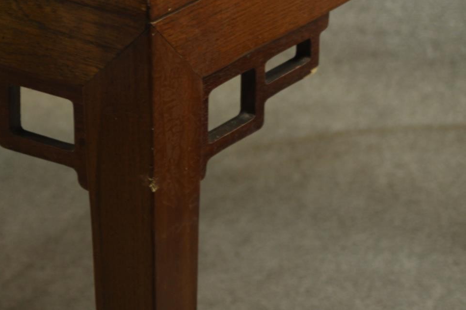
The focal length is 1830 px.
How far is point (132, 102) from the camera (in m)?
0.686
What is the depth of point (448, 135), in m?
1.076
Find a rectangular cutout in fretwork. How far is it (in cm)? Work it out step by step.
Pixel: (232, 105)
Edges: (210, 140), (253, 71)
Size in pixels = sqrt((253 - 210)^2 + (140 - 71)^2) = 81 px
Actual size ≈ 5.0 cm
Distance = focal length * actual size / size in pixels = 1830 * 5.0 / 81 = 113.0 cm
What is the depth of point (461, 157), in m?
1.053
